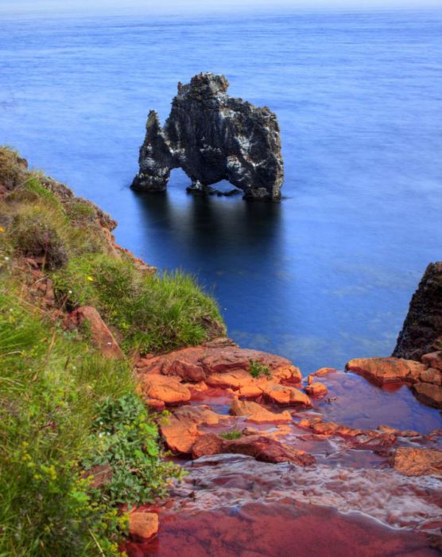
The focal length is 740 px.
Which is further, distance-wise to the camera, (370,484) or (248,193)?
(248,193)

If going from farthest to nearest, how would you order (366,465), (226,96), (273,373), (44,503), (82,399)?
(226,96), (273,373), (366,465), (82,399), (44,503)

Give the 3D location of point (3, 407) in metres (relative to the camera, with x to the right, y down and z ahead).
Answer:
(-1.91, 1.14, 6.54)

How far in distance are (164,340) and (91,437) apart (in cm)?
670

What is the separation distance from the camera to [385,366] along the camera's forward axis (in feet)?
47.1

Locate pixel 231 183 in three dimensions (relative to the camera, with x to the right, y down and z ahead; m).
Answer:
(0.75, -6.68, 52.28)

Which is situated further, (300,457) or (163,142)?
(163,142)

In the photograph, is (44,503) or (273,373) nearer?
(44,503)

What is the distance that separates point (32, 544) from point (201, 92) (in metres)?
43.8

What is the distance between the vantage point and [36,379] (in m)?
7.05

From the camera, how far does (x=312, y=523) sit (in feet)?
22.9

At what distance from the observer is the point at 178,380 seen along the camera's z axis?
39.5ft

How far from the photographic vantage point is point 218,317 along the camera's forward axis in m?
15.3

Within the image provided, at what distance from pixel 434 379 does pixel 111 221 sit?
1016 centimetres

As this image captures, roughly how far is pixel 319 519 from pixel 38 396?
9.44 feet

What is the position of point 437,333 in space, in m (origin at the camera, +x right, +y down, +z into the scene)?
(4.84, 1.22, 16.61)

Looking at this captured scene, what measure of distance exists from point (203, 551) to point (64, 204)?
13.1 meters

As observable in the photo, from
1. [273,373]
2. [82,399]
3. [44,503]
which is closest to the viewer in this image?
[44,503]

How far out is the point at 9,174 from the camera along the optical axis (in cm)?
1623

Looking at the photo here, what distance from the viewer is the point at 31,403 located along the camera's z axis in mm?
6695

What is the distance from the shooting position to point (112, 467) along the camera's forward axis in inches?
280

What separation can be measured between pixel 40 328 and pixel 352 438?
4916 mm

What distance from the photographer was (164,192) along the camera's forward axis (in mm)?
55500
